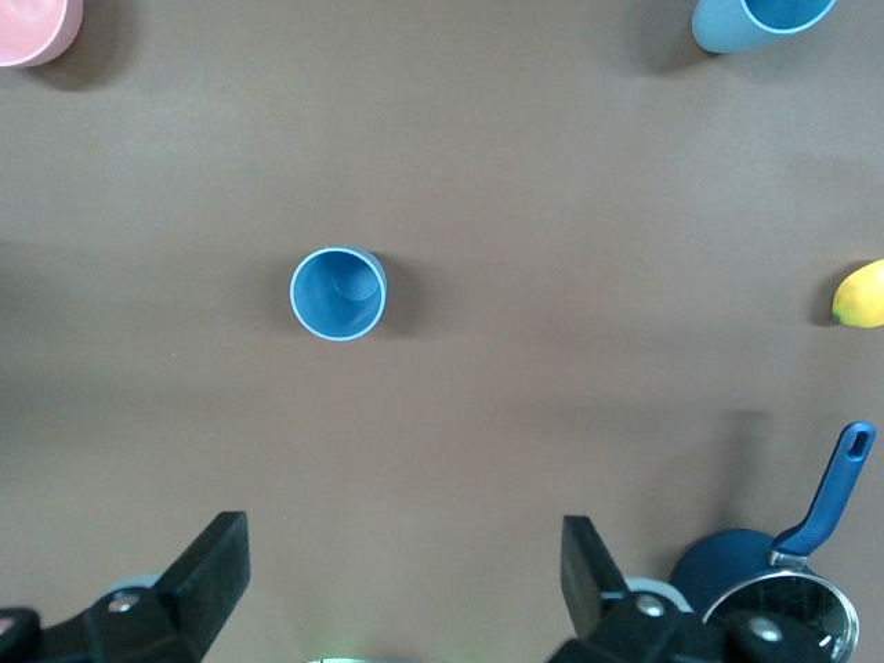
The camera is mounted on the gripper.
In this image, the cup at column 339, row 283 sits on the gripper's left.
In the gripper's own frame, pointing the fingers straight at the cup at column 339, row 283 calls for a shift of 93 mm to the left and 66 mm up.
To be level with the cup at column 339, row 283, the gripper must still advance 390 mm.
